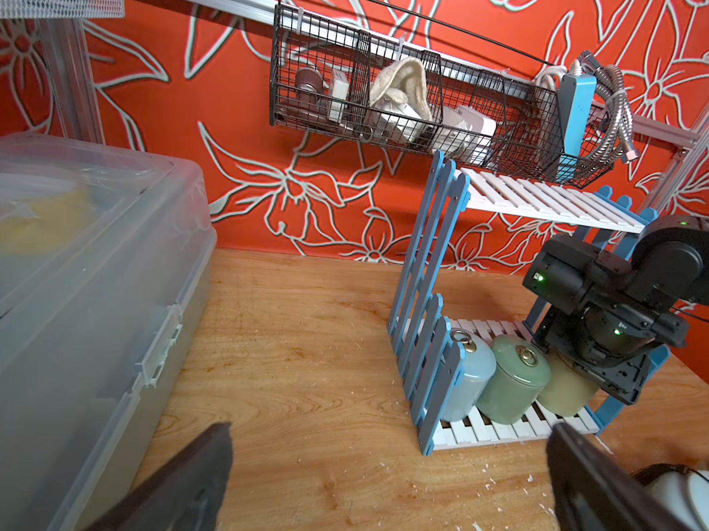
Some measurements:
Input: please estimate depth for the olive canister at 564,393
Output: Roughly 16.6 inches
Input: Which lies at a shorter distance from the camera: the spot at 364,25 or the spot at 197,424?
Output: The spot at 197,424
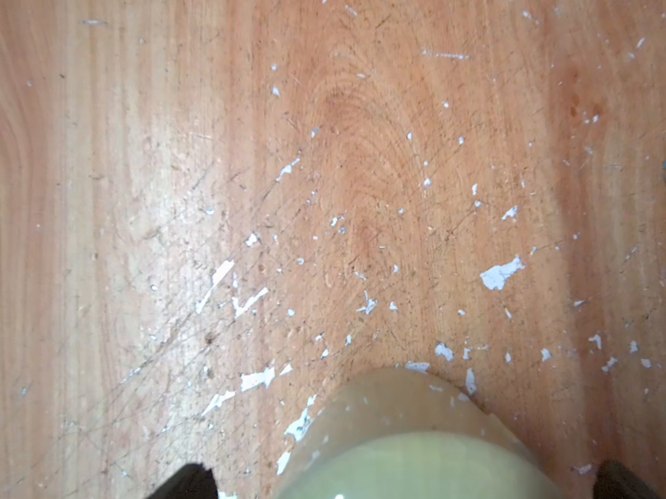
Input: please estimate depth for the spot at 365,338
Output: Roughly 6.5 inches
